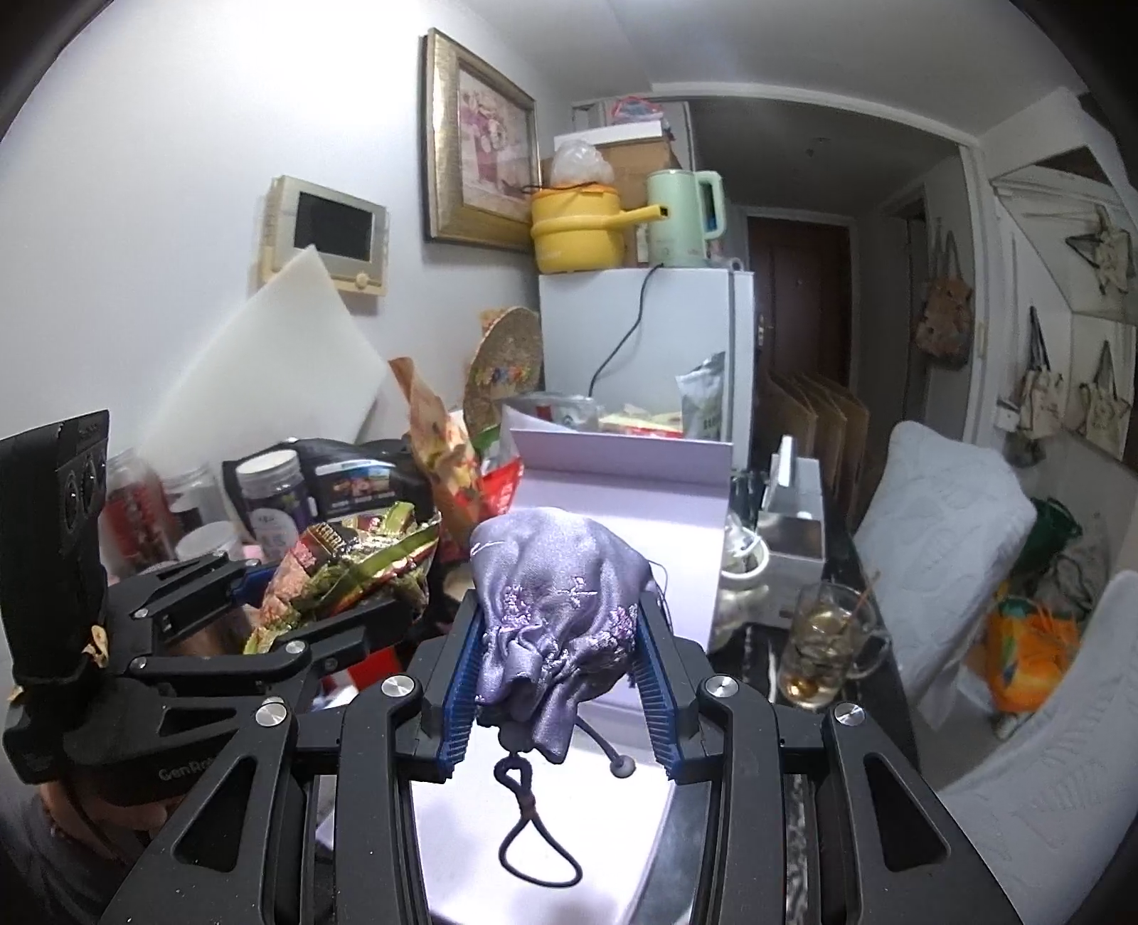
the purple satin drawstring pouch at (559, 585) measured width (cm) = 3.7
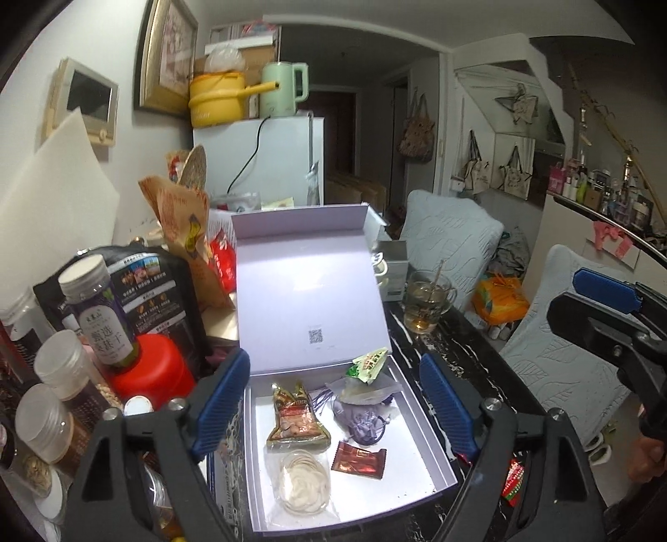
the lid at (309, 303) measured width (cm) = 21.9
